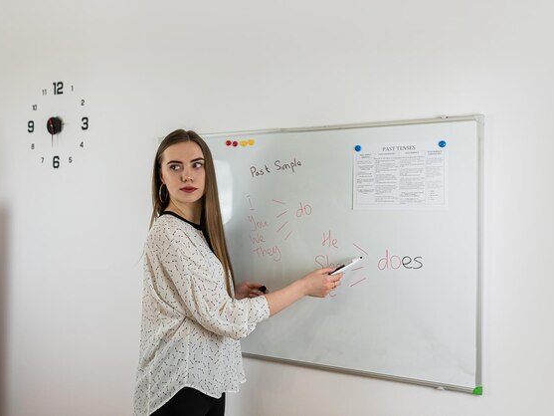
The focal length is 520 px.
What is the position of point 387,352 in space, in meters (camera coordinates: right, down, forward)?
(0.35, 0.46, 1.67)

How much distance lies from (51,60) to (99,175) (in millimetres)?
640

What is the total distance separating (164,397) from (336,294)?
2.08ft

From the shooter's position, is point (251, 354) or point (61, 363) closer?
point (251, 354)

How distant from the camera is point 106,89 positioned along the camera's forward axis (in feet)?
7.44

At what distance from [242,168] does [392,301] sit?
719mm

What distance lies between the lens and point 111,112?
2.25 metres

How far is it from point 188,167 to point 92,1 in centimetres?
114

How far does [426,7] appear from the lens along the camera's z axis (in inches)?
64.0

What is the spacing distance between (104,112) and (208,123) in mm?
560

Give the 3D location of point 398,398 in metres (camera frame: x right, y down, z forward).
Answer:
(0.39, 0.61, 1.67)

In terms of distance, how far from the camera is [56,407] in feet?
8.00

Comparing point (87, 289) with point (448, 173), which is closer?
point (448, 173)

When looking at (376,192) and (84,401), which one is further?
(84,401)

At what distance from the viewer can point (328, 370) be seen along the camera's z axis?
1770 mm

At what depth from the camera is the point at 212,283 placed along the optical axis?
1511 mm

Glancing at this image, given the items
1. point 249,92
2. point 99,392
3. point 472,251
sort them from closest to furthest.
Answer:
point 472,251 < point 249,92 < point 99,392

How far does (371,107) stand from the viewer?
1.71 m

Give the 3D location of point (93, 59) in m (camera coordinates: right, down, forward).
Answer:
(-0.81, -0.66, 2.31)

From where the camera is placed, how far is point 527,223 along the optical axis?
1493mm

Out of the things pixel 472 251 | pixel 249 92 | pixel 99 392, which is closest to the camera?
pixel 472 251

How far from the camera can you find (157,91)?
2130mm

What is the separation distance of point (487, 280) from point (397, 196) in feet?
1.20
